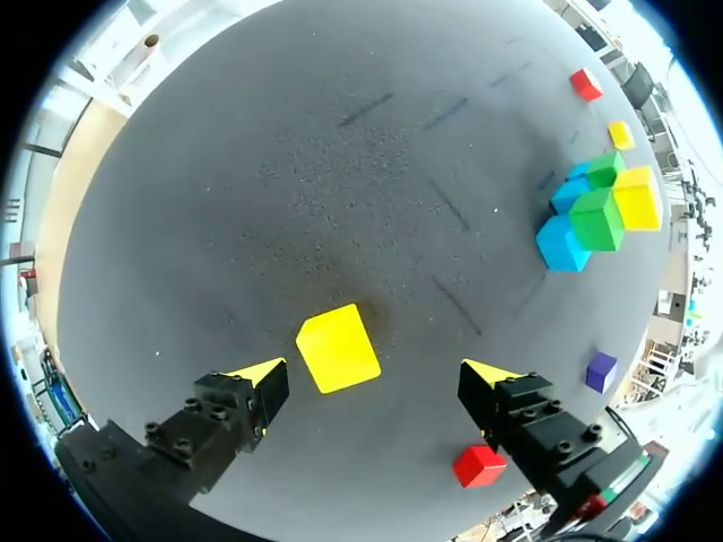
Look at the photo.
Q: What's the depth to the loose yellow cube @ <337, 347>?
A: 97 mm
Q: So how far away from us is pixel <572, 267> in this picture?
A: 118 mm
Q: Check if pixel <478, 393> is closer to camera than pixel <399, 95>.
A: yes
